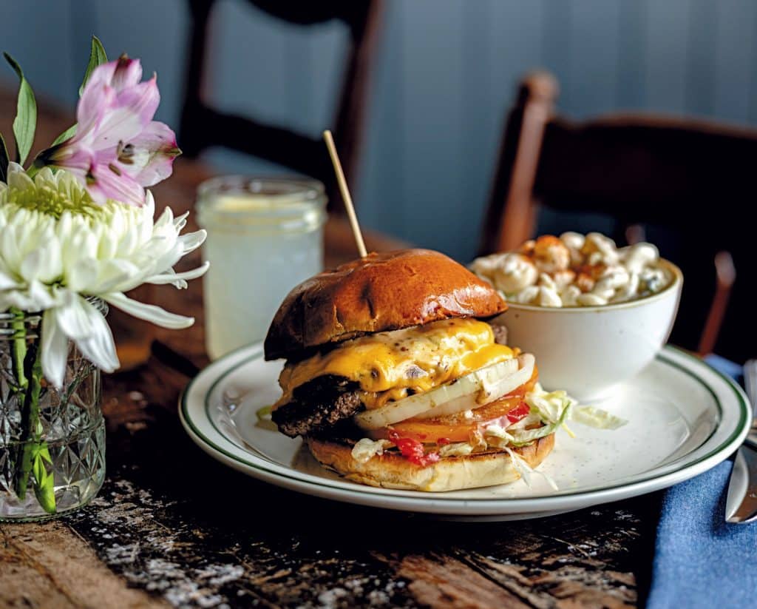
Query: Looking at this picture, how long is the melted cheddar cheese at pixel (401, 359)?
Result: about 10 cm
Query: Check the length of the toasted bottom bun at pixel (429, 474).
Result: about 10 cm
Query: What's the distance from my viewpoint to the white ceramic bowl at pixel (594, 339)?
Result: about 75 cm
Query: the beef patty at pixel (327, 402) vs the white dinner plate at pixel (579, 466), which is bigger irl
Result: the white dinner plate
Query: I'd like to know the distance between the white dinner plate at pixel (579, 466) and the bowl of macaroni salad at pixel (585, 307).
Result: about 10 cm
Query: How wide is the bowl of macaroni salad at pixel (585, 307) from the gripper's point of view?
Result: about 11 cm
